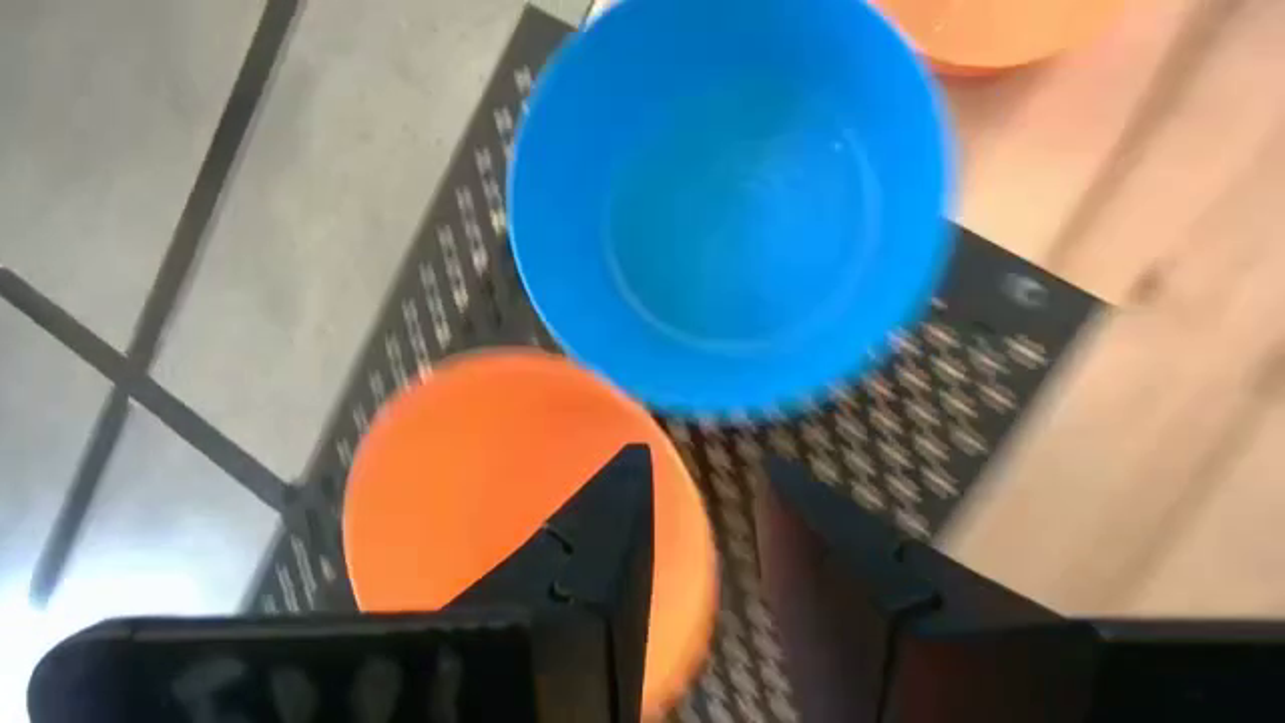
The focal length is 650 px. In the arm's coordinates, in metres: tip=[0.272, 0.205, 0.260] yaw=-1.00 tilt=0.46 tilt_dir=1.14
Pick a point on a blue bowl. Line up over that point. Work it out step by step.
Blue bowl: pixel (733, 201)
Going straight down, the gripper lands at: (767, 435)
Error right in the image ≈ -0.008 m
Error up in the image ≈ 0.074 m
Image right, in the arm's axes = (cos(yaw), sin(yaw)) = (cos(-1.00), sin(-1.00)) = (0.540, -0.841)
Image up, in the arm's axes = (-sin(yaw), cos(yaw)) = (0.841, 0.540)
Move = error right × image right + error up × image up = -0.008 × (0.540, -0.841) + 0.074 × (0.841, 0.540) = (0.058, 0.047) m
Goal = tip + move = (0.272, 0.205) + (0.058, 0.047) = (0.330, 0.252) m
Length of the move = √(0.058² + 0.047²) = 0.075 m
Lined up before moving (within 0.02 m)? 0.075 ≥ 0.02, so no
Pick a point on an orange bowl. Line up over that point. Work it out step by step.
Orange bowl: pixel (502, 483)
Going straight down, the gripper lands at: (767, 435)
Error right in the image ≈ -0.084 m
Error up in the image ≈ -0.016 m
Image right, in the arm's axes = (cos(yaw), sin(yaw)) = (cos(-1.00), sin(-1.00)) = (0.540, -0.841)
Image up, in the arm's axes = (-sin(yaw), cos(yaw)) = (0.841, 0.540)
Move = error right × image right + error up × image up = -0.084 × (0.540, -0.841) + (-0.016) × (0.841, 0.540) = (-0.059, 0.062) m
Goal = tip + move = (0.272, 0.205) + (-0.059, 0.062) = (0.213, 0.267) m
Length of the move = √((-0.059)² + 0.062²) = 0.086 m
Lined up before moving (within 0.02 m)? 0.086 ≥ 0.02, so no
